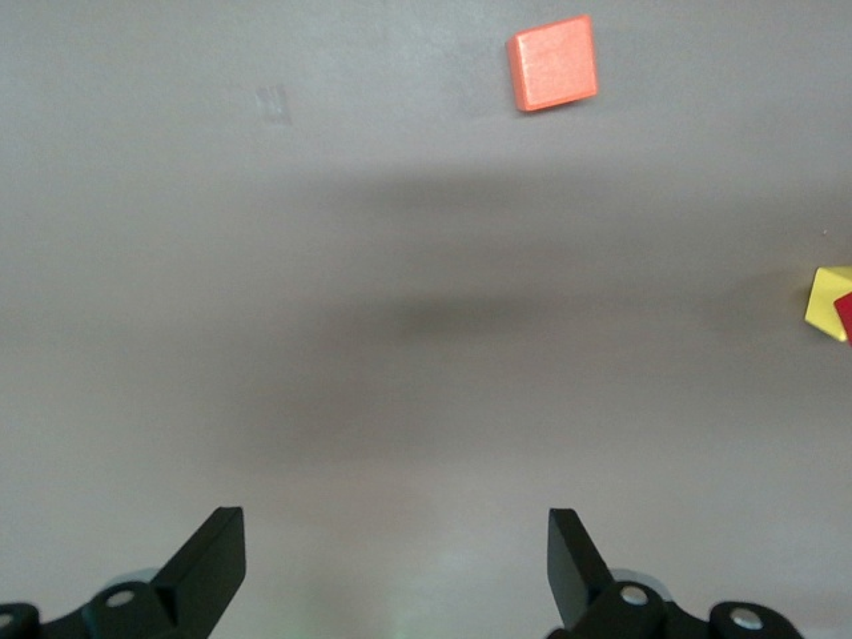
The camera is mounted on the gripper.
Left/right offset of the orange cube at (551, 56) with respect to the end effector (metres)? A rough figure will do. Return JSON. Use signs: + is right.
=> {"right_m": 0.09}
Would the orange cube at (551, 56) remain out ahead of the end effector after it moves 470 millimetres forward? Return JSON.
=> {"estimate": false}
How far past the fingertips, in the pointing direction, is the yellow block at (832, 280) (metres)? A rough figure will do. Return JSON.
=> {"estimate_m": 0.27}
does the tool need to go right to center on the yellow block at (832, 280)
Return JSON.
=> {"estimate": true}
